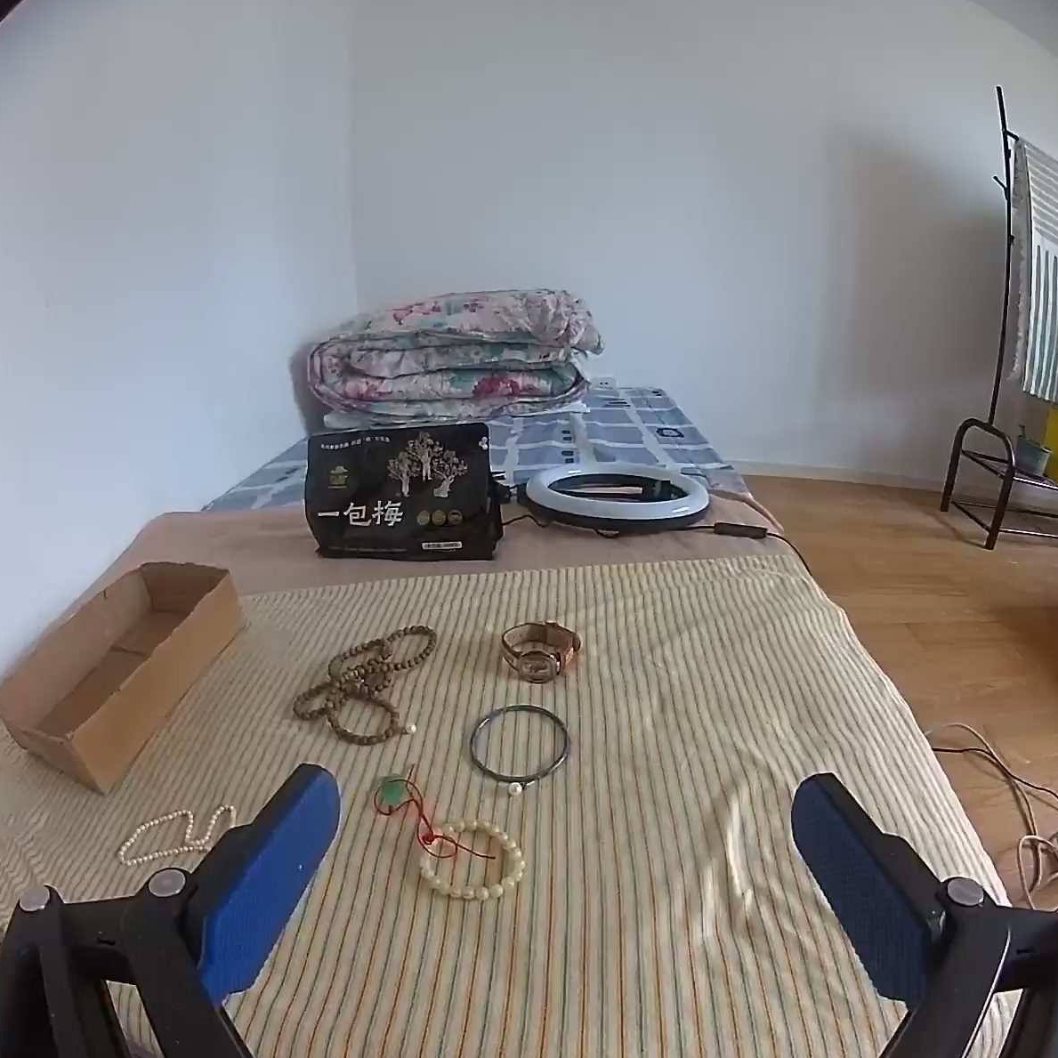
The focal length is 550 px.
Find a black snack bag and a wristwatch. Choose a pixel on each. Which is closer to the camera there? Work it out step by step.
Black snack bag: pixel (406, 504), depth ≈ 60.7 cm
Wristwatch: pixel (541, 653), depth ≈ 42.8 cm
Compare the depths: 42.8 < 60.7
Answer: wristwatch
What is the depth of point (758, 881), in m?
0.276
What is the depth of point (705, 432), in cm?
179.7
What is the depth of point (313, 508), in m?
0.614
